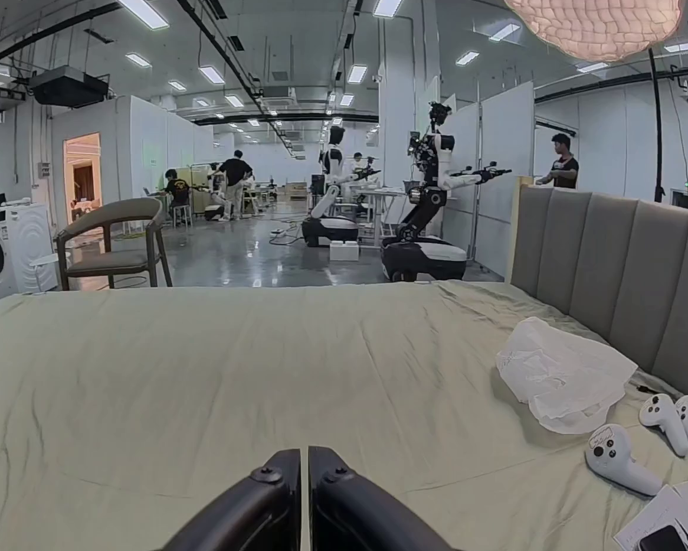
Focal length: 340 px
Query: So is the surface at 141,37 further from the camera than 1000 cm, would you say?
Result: No.
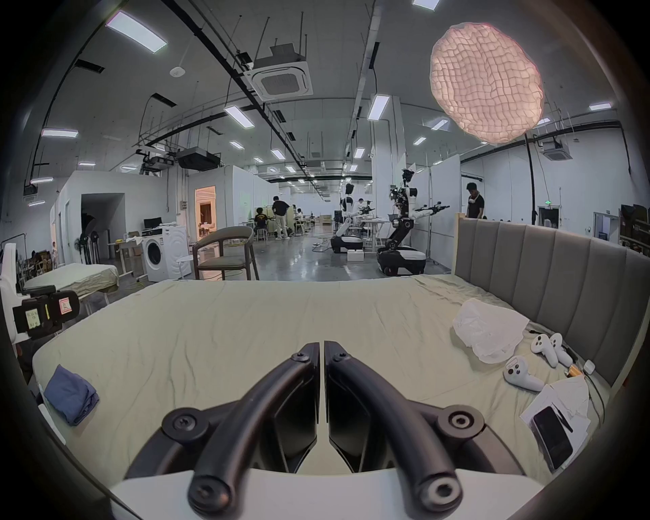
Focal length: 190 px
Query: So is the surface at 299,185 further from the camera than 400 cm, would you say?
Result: Yes.
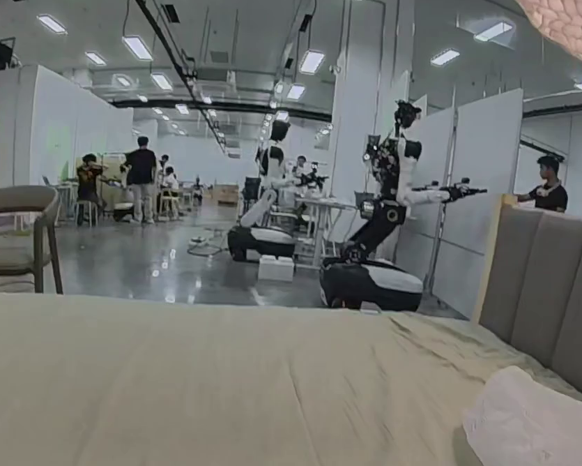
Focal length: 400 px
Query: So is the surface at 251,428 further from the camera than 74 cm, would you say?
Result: No.
